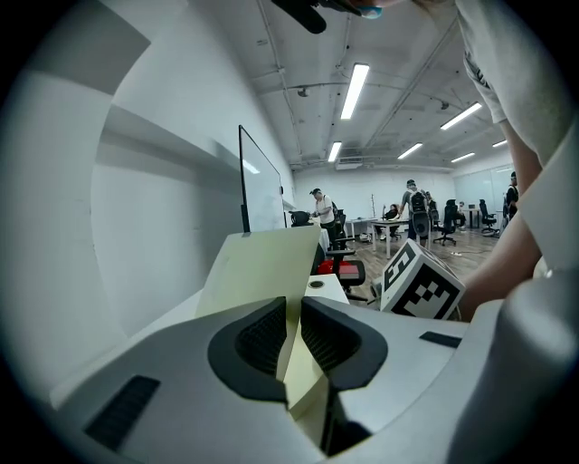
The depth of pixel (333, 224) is 293.6 centimeters.
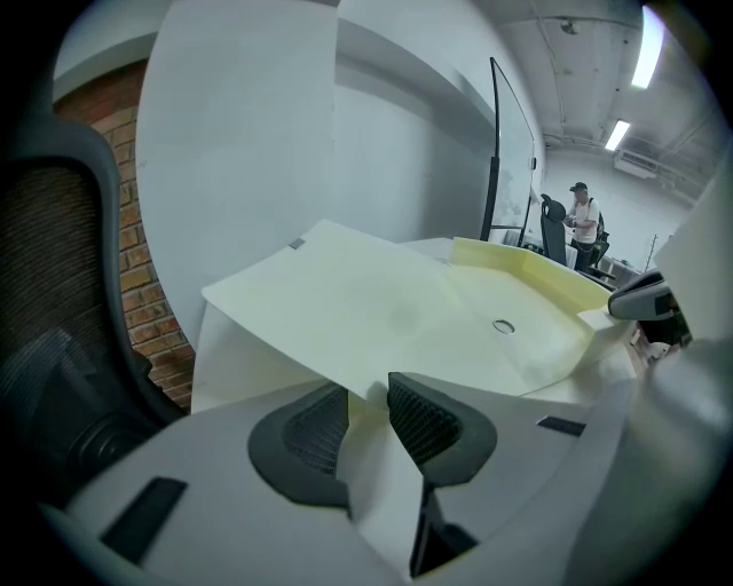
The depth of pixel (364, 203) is 61.4 centimeters.
